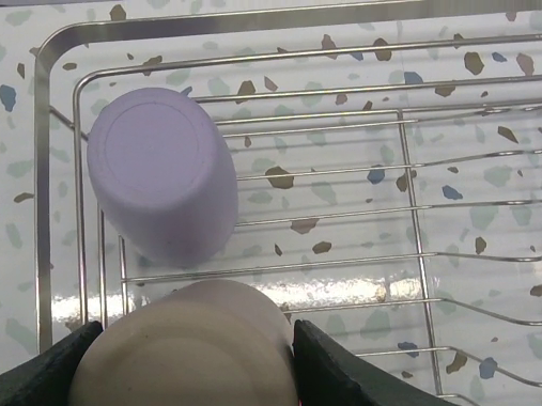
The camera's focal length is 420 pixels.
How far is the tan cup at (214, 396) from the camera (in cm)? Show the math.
Actual span ≈ 5.7 cm
Opposite edges: (70, 396), (296, 396)
Span in pixels = 296 - 70 = 226 px
Distance = focal length · actual span / span in pixels = 420 · 5.7 / 226 = 10.6 cm
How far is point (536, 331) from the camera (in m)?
0.29
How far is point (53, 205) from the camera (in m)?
0.30
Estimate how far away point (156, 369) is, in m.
0.10
